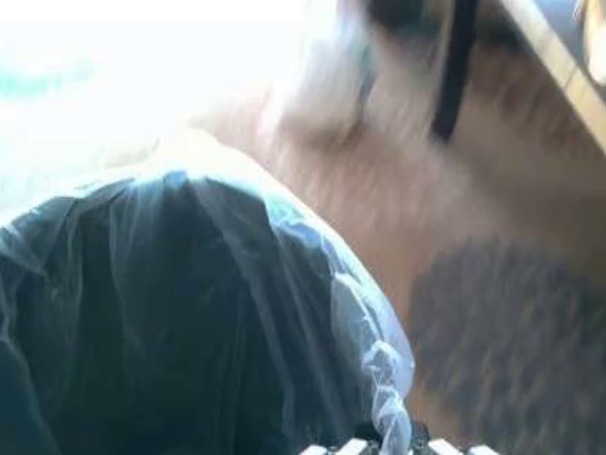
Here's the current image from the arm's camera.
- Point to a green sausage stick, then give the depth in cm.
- Not found.
- Find the real distance, not the image one, between the trash bin at [115, 359] and point [248, 5].
- 126.7 cm.
- Which one's further back, point [163, 5] or point [193, 130]?
- Point [163, 5].
